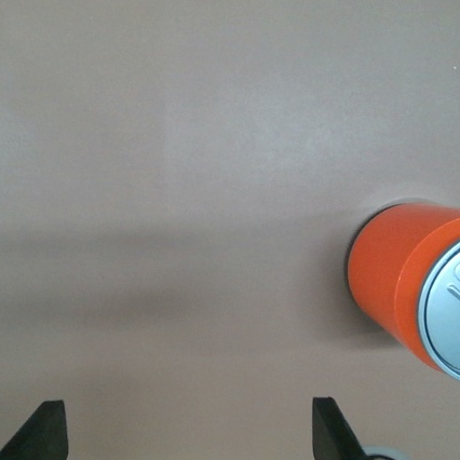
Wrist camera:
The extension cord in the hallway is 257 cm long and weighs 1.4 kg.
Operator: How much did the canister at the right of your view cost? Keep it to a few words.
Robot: Can't tell from the photo.
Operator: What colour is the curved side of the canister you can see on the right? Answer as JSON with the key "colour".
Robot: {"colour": "orange"}
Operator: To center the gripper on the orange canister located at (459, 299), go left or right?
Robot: Right.
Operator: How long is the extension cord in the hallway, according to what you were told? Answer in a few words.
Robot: 257 cm long
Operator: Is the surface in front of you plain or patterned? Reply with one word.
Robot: Plain
